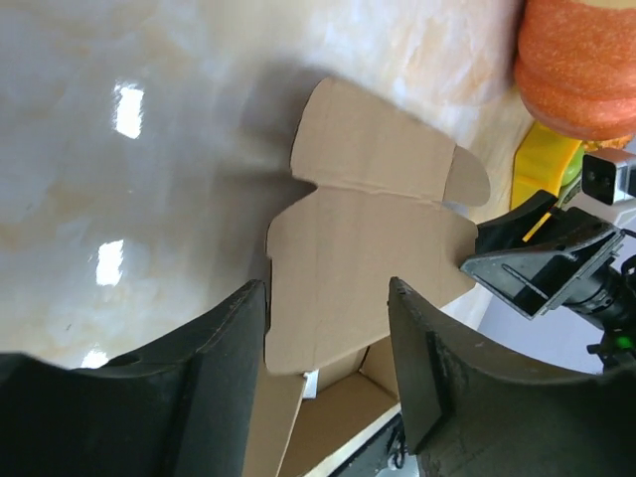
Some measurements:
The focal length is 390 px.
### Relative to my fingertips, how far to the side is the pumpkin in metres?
Right: 0.181 meters

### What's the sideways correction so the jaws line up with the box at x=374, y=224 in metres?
Right: 0.027 meters

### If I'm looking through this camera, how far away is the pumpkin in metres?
Around 0.280 meters

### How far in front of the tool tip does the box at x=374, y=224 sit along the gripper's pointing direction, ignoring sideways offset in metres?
Around 0.067 meters

